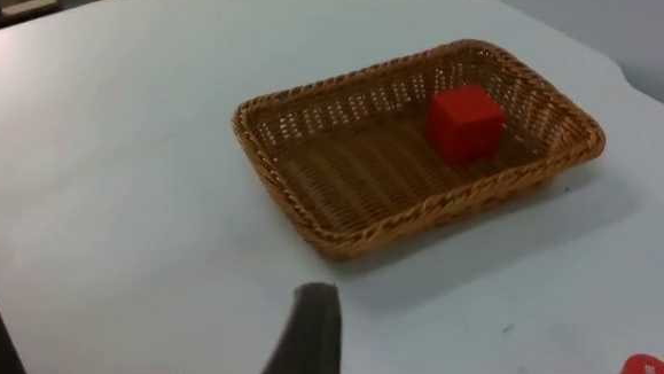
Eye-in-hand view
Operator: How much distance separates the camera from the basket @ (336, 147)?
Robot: Approximately 67.7 centimeters
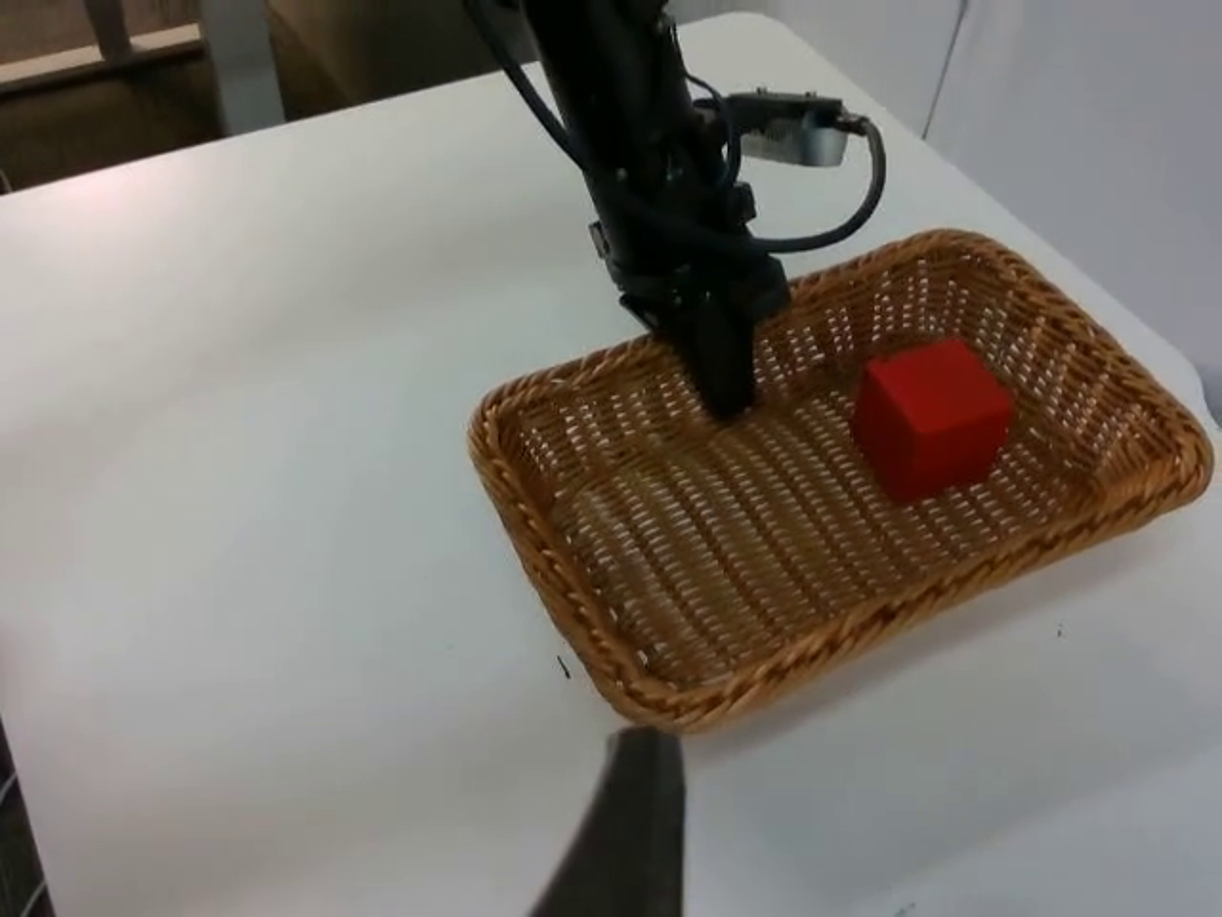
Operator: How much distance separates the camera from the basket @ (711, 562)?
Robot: Approximately 59.8 centimeters
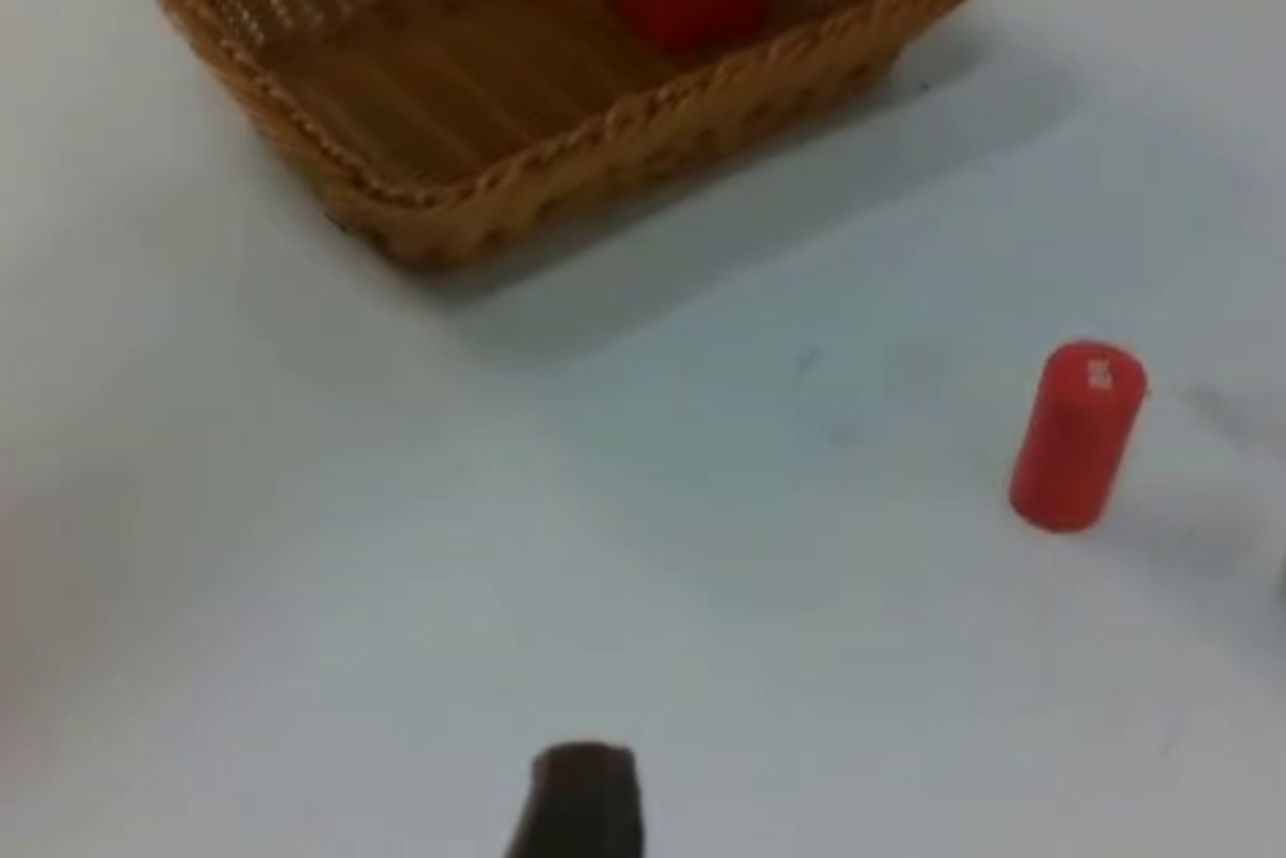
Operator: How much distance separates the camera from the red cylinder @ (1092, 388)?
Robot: Approximately 48.5 centimeters
